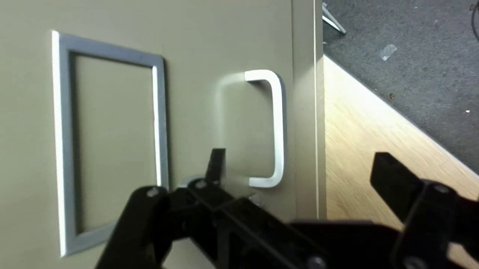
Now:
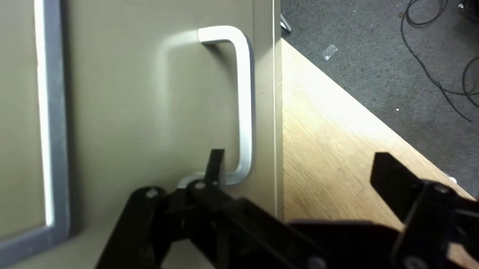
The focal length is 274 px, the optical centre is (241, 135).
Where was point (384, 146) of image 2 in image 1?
[424, 155]
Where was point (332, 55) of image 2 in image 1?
[390, 55]
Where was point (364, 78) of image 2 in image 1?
[427, 78]
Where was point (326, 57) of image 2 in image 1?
[384, 58]
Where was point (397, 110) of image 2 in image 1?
[467, 111]
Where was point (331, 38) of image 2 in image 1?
[389, 37]
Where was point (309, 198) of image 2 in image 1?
[350, 202]
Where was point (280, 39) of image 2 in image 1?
[322, 57]
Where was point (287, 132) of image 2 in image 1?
[329, 141]
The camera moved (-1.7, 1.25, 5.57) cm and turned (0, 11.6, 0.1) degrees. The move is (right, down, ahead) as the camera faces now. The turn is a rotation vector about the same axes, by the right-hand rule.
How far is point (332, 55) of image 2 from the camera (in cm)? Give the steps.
Match in image 1: (390, 55)
Lens distortion: small
With the camera's turn undone = (390, 55) rotated by (0, -11.6, -0.1) degrees = (324, 61)
Shift in x = 324 - 332 = -8 px, too small to triangulate
Depth ≈ 121.1 cm
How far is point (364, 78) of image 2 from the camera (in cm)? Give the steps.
Match in image 1: (427, 78)
Lens distortion: small
With the camera's turn undone = (427, 78) rotated by (0, -11.6, -0.1) degrees = (355, 84)
Shift in x = 355 - 364 = -9 px, too small to triangulate
Depth ≈ 116.9 cm
